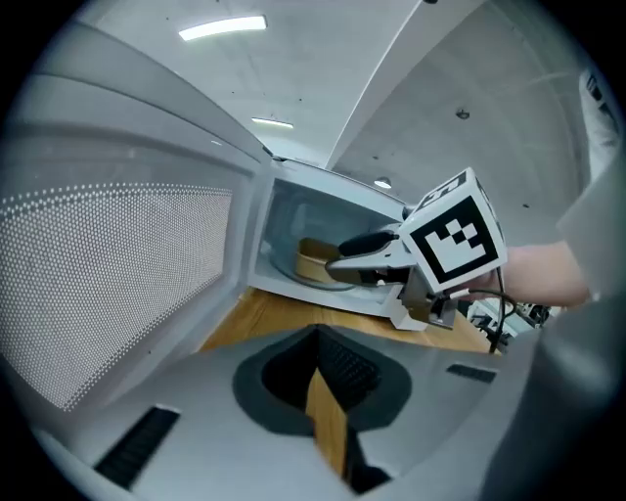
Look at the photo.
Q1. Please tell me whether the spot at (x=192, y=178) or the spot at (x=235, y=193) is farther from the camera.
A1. the spot at (x=235, y=193)

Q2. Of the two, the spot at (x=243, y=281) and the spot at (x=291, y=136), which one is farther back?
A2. the spot at (x=291, y=136)

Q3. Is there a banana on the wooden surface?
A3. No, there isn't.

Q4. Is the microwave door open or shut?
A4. The microwave door is open.

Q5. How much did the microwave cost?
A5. I can't tell what the microwave cost from the photo.

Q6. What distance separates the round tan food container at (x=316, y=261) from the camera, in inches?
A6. 11.1 inches

